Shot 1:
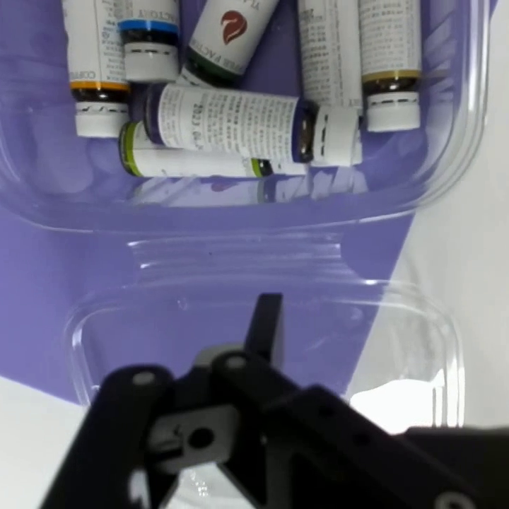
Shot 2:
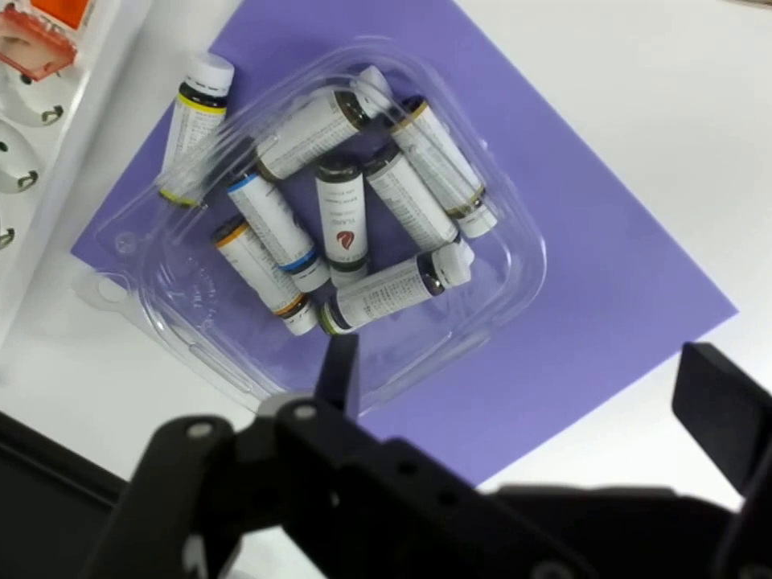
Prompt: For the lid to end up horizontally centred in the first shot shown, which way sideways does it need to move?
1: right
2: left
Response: 2

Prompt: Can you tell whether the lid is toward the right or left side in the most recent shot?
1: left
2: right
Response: 1

